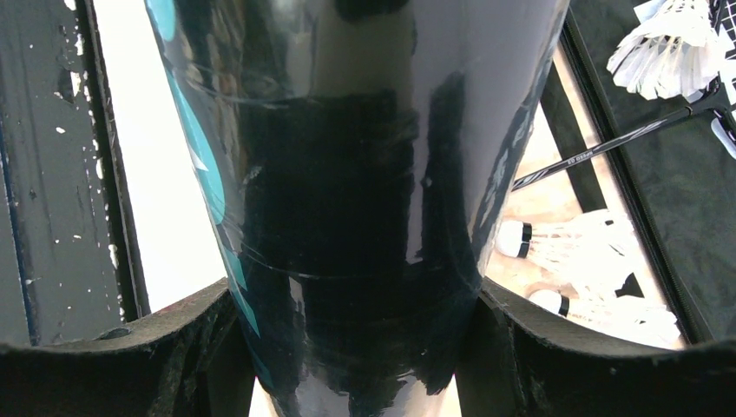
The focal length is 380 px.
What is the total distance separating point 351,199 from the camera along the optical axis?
6.0 cm

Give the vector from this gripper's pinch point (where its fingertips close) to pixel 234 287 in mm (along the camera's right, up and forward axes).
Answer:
(-27, 3, -61)

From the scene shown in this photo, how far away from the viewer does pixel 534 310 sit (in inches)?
3.63

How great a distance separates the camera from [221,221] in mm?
73

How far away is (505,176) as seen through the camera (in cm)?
7.2

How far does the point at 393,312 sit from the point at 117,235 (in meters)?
0.269

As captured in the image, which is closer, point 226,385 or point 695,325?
point 226,385

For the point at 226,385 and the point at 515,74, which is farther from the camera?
the point at 226,385

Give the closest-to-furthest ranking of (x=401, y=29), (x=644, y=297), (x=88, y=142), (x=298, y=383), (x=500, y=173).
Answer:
(x=401, y=29) → (x=500, y=173) → (x=298, y=383) → (x=88, y=142) → (x=644, y=297)

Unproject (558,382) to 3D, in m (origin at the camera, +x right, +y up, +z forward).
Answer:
(0.032, -0.029, 0.063)

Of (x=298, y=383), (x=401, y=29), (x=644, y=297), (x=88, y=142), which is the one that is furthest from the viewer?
(x=644, y=297)

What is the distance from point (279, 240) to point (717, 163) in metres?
0.362

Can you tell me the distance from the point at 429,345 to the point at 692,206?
0.308m

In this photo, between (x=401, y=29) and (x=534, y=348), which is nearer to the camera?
(x=401, y=29)

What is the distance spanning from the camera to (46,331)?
261 millimetres

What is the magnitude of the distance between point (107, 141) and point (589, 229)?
348 mm

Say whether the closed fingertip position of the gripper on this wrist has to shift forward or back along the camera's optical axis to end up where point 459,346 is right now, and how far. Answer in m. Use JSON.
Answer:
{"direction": "back", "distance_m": 0.045}

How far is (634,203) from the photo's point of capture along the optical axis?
29.3cm

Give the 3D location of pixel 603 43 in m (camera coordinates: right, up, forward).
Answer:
(0.185, 0.131, 0.292)

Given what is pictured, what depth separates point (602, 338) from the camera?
0.073 meters

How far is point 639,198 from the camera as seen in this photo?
0.952 ft

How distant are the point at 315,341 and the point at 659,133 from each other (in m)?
0.324

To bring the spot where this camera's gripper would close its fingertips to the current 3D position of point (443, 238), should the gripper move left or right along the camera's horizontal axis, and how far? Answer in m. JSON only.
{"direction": "right", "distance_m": 0.018}

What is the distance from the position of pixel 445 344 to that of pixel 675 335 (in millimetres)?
233

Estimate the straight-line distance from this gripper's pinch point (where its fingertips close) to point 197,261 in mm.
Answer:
175

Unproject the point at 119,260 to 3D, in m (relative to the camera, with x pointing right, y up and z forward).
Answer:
(-0.181, -0.036, 0.270)

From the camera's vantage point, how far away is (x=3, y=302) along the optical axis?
10.16 inches
